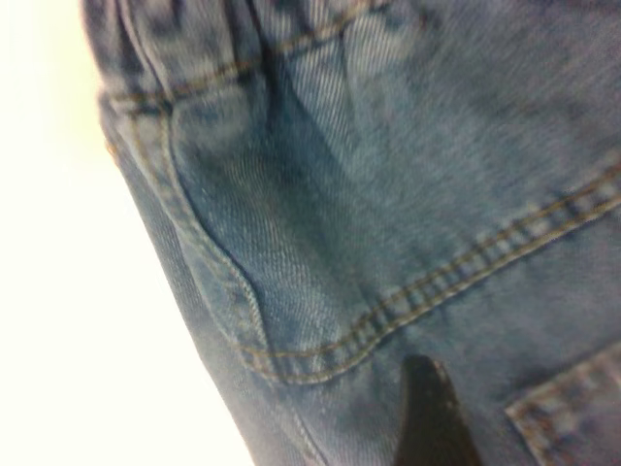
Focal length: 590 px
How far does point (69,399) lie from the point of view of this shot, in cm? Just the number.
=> 24.2
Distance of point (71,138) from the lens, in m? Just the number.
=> 0.214
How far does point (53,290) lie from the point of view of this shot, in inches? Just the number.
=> 9.1
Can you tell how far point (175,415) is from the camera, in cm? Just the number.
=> 23.2
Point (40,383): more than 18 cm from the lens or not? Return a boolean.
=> True
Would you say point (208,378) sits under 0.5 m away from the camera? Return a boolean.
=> True
